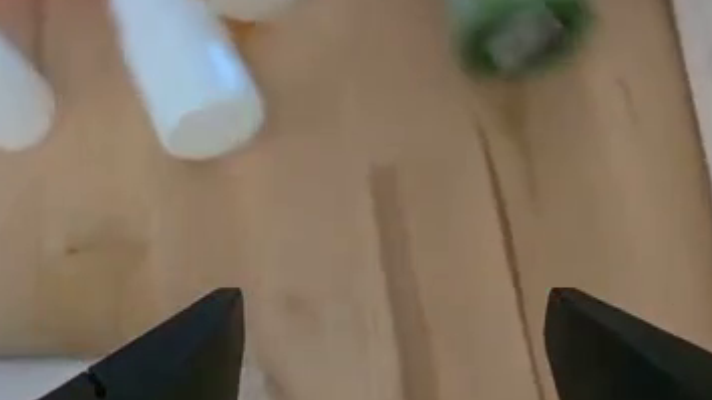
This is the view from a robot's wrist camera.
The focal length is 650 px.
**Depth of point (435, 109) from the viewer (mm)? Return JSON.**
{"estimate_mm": 247}

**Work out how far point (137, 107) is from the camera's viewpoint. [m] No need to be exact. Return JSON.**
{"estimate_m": 0.26}

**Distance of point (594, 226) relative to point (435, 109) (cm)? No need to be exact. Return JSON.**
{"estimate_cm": 7}

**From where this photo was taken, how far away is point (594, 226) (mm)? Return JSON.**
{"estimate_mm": 227}

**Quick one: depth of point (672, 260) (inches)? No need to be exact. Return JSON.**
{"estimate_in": 9}

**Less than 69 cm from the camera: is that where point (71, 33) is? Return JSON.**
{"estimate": true}

